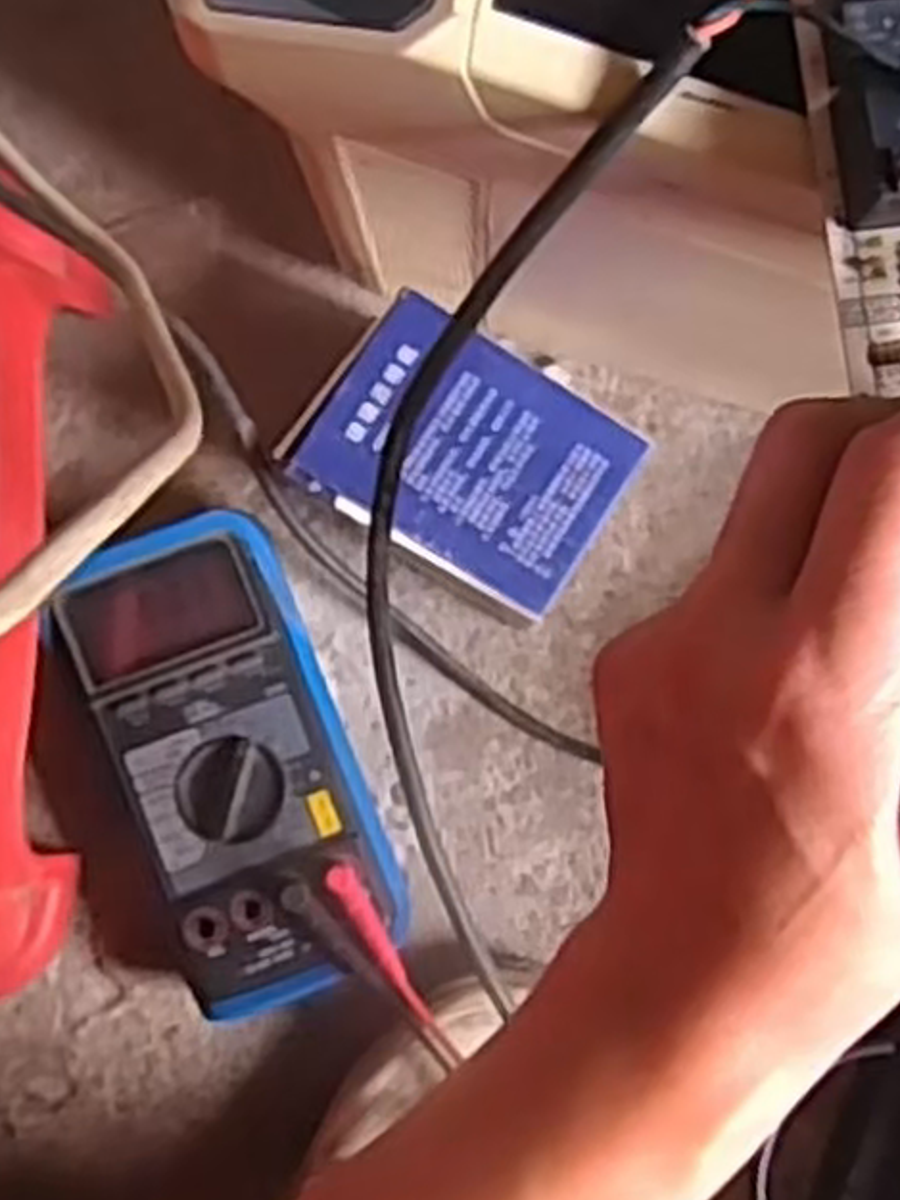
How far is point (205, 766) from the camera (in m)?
0.556
